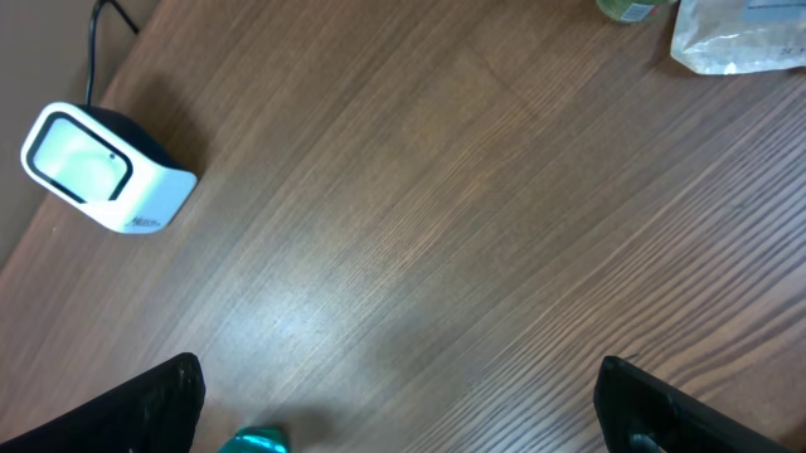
Distance from the fingertips to the white barcode scanner at x=93, y=157: 41.6 centimetres.
